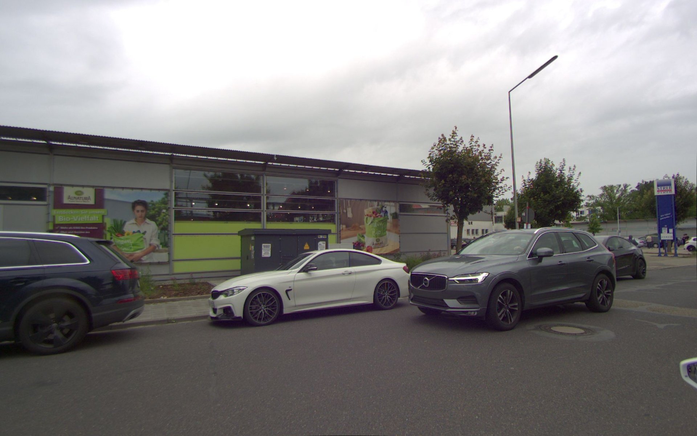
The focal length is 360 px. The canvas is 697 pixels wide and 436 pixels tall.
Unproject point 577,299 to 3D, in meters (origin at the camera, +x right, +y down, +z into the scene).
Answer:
(5.08, 1.71, 8.03)

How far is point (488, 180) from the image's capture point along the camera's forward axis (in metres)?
17.3

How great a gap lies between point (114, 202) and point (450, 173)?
13994mm

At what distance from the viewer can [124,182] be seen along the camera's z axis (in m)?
13.5

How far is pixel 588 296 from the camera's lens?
7.02 m

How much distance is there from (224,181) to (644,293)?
17.7m

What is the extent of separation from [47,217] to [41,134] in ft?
8.78

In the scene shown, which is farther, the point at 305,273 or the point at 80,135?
the point at 80,135

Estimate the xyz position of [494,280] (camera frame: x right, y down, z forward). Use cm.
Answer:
(225, 90, 562)

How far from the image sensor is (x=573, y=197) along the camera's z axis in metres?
22.5

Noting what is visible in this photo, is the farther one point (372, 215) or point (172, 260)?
point (372, 215)

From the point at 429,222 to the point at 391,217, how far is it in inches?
111

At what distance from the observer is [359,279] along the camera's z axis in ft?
25.3

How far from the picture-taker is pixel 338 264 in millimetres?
7500

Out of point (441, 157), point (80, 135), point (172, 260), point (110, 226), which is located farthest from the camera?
point (441, 157)

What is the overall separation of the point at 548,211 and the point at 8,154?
90.4 ft

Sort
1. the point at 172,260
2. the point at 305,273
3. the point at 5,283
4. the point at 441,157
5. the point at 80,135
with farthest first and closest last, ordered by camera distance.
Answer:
the point at 441,157 → the point at 172,260 → the point at 80,135 → the point at 305,273 → the point at 5,283

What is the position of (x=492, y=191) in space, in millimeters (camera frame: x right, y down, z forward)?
(7150, -1407, 18069)

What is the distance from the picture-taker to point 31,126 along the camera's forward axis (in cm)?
1104

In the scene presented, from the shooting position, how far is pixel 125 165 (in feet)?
44.4

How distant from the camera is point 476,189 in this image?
16.7 meters

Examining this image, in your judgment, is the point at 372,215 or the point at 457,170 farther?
the point at 372,215

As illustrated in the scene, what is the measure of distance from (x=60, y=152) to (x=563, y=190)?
84.6ft
